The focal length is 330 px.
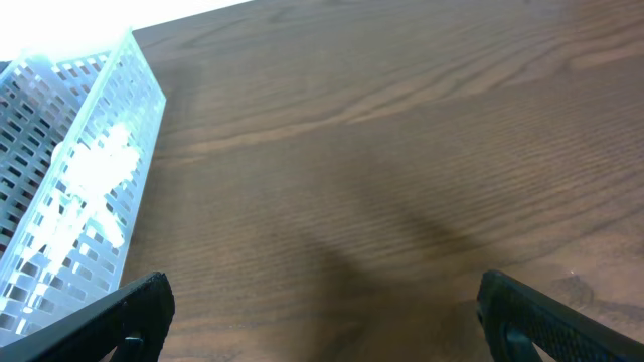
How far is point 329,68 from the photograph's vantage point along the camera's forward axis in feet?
1.232

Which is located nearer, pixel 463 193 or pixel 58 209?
pixel 58 209

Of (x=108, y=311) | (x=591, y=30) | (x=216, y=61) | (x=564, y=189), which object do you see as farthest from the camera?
(x=216, y=61)

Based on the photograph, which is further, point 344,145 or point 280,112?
point 280,112

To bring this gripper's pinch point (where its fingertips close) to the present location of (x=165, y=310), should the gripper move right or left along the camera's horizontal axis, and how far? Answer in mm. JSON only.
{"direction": "left", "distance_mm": 44}

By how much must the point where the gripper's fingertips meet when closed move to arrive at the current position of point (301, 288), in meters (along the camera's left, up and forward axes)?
(0.012, -0.039, 0.127)

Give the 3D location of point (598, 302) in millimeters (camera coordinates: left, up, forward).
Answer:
(-162, -71, 188)

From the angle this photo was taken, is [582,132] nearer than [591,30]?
Yes

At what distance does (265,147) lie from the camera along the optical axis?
0.312 metres

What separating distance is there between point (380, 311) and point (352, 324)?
1.9cm

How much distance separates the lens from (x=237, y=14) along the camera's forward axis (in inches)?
20.07

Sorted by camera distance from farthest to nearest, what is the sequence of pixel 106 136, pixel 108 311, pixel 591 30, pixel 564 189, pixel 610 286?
pixel 591 30
pixel 106 136
pixel 564 189
pixel 610 286
pixel 108 311

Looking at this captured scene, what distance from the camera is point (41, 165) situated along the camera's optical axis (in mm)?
324

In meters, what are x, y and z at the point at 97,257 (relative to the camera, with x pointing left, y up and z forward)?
(0.155, -0.055, 0.225)

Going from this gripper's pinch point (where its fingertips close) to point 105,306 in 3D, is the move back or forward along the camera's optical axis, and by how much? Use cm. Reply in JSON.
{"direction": "back", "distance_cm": 2.5}

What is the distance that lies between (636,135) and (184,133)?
0.402m

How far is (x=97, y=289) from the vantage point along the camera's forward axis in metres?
0.221

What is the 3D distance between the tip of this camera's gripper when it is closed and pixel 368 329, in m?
0.123

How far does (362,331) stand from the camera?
19.9cm

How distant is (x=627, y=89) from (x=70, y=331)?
401 mm

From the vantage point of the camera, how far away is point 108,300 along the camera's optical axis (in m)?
0.073

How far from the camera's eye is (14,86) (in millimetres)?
313

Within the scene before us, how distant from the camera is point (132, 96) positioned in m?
0.308

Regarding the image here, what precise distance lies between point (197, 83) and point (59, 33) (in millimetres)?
319

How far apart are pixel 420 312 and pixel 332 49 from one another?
0.317m

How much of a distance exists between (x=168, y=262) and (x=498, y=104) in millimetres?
315

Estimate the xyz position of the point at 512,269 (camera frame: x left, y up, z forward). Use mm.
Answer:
(-123, -58, 206)
